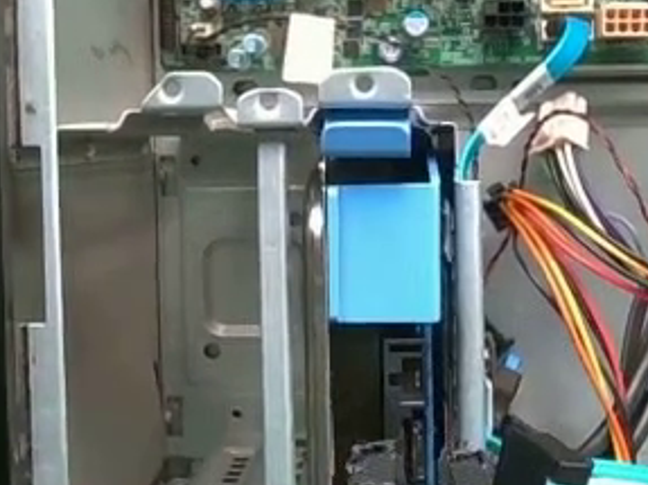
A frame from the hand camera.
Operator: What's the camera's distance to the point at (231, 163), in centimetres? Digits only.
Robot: 32.5
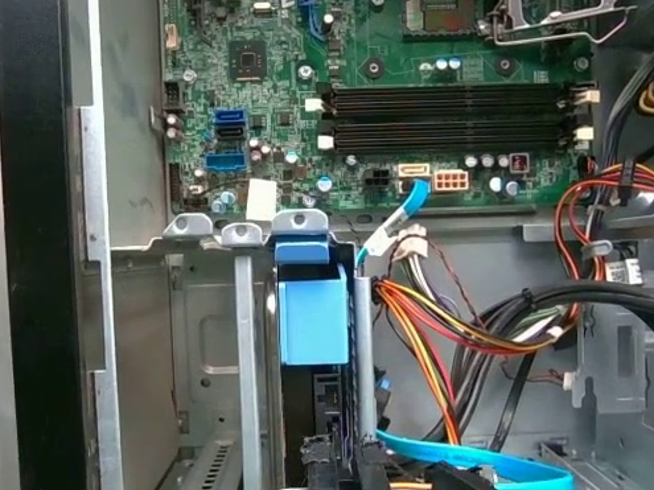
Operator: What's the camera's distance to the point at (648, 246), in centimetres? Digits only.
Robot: 26.1
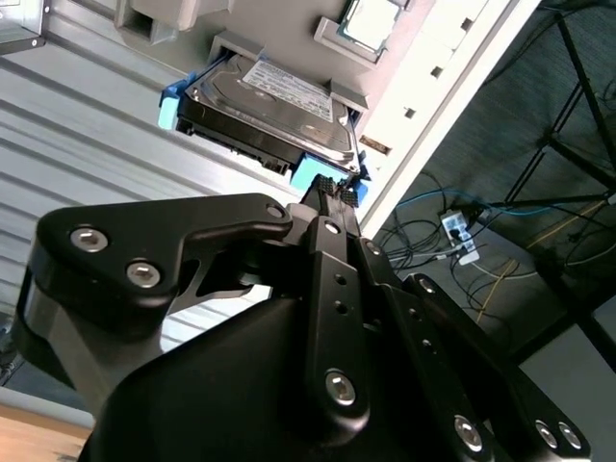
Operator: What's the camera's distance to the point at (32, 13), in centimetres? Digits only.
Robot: 29.6
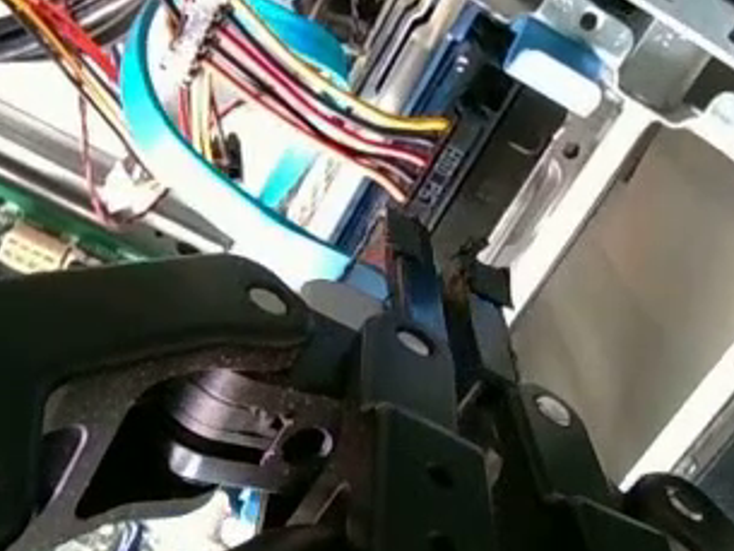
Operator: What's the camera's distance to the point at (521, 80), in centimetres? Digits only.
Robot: 17.1
